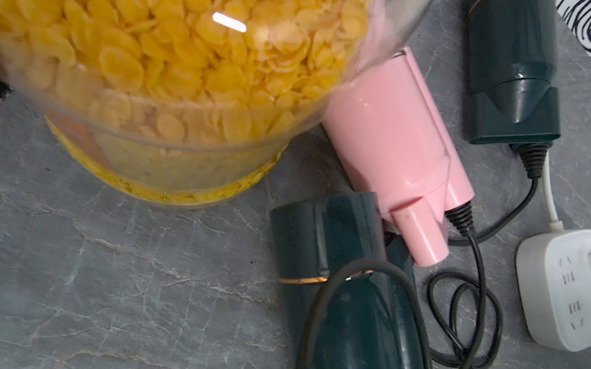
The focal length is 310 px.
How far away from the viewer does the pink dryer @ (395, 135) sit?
About 0.189 metres.

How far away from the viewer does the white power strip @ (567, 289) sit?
About 0.267 metres.

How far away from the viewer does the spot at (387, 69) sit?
About 0.189 metres.

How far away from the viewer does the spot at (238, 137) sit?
About 0.107 metres.

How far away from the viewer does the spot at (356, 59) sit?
About 0.122 metres.

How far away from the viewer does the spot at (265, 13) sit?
About 0.104 metres.

